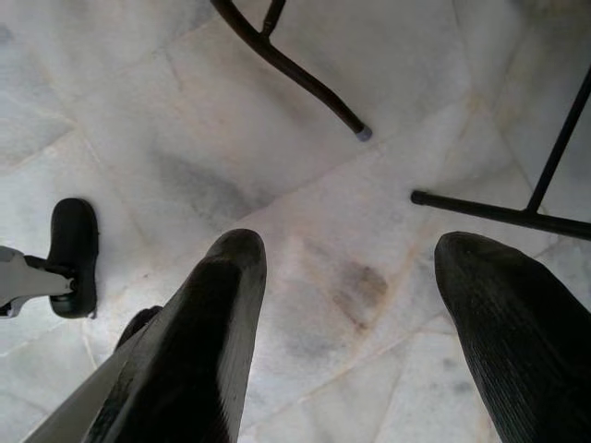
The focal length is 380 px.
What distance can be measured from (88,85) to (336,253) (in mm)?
517

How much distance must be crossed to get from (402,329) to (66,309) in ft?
1.838

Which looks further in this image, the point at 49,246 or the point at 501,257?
the point at 49,246

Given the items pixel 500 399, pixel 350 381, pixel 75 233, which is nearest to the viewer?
pixel 500 399

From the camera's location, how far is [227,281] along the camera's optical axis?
0.225 ft

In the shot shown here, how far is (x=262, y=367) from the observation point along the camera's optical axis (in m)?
0.651

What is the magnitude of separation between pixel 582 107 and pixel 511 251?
56.4 cm

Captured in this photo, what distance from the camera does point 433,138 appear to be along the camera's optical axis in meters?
0.664

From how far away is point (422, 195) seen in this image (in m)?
0.639

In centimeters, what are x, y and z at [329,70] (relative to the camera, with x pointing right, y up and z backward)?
(5.6, 26.0, -65.0)

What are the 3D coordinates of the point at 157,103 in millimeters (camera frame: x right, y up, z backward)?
(-241, 197, -635)

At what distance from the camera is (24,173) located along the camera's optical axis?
623 millimetres

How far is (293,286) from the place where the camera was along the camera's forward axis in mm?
653

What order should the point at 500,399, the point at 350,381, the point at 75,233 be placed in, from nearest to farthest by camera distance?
the point at 500,399 < the point at 75,233 < the point at 350,381

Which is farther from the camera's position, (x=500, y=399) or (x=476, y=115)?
(x=476, y=115)

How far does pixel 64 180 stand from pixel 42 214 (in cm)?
6.9

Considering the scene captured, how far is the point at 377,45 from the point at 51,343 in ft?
2.522

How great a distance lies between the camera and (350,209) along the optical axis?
2.155 feet

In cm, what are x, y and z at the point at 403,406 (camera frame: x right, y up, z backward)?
(19.1, -34.0, -66.7)

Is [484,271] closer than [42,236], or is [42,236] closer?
[484,271]

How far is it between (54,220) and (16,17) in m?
0.351

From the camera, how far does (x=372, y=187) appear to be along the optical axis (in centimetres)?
65.8

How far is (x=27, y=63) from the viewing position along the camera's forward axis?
623 mm
